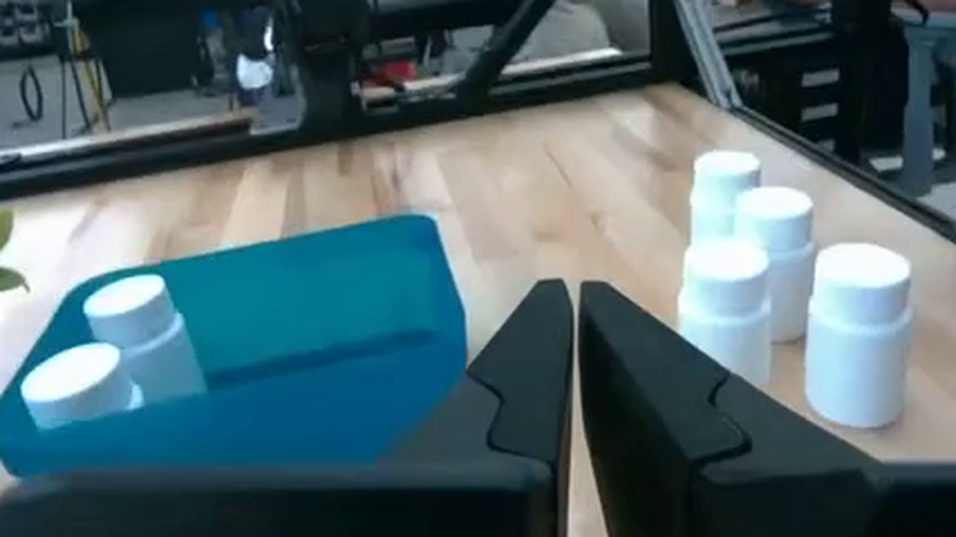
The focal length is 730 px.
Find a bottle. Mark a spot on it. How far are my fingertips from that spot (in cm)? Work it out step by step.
Where the fingertips would meet: at (575, 312), depth ≈ 11.0 cm
Bottle: at (863, 321), depth ≈ 29.4 cm
Ahead = object depth - fingertip depth = 29.4 - 11.0 = 18.4 cm
Right of the fingertips ≈ 13.5 cm
Down from the fingertips ≈ 3.6 cm
Total distance = sqrt(ahead^2 + right^2 + down^2) = sqrt(18.4^2 + 13.5^2 + 3.6^2) = 23.1 cm
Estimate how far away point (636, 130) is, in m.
0.71
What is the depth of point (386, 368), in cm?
28.5
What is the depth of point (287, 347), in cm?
41.3
